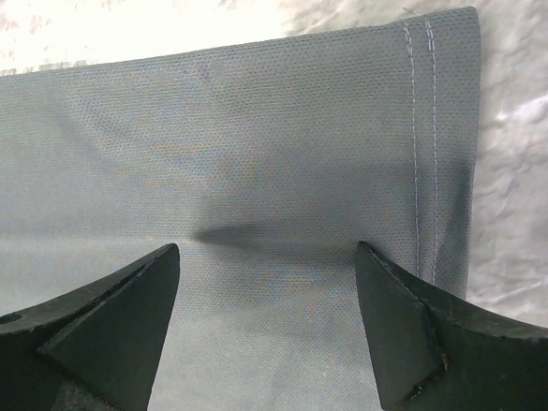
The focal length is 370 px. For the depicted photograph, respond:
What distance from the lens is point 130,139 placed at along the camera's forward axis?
157 mm

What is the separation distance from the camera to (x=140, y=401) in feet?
0.358

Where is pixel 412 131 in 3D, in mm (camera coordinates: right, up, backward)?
(48, 26, -127)

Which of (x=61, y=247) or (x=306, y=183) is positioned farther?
(x=61, y=247)

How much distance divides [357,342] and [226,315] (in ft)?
0.206

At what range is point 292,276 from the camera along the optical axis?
161mm

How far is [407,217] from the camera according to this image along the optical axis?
0.138 metres

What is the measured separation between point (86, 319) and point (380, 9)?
12.3 cm

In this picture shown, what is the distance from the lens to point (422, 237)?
140mm

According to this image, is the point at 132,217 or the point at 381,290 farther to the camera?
the point at 132,217

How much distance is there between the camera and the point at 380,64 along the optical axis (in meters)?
0.122

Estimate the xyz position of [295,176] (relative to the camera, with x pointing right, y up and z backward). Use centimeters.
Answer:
(0.8, 1.1, -14.3)

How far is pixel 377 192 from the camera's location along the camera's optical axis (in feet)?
0.452

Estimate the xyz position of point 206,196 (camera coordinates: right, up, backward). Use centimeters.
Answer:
(-2.8, 0.4, -15.5)

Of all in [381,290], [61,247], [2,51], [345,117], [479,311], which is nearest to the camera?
[479,311]

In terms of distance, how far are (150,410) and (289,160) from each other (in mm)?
177

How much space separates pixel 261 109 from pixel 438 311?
92mm

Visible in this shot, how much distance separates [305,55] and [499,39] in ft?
0.202

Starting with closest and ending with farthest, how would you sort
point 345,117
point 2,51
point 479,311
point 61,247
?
1. point 479,311
2. point 345,117
3. point 2,51
4. point 61,247

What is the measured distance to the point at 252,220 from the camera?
154 millimetres

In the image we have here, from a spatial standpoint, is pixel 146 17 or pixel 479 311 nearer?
pixel 479 311

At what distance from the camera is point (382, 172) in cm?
13.5

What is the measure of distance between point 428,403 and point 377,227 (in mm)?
74
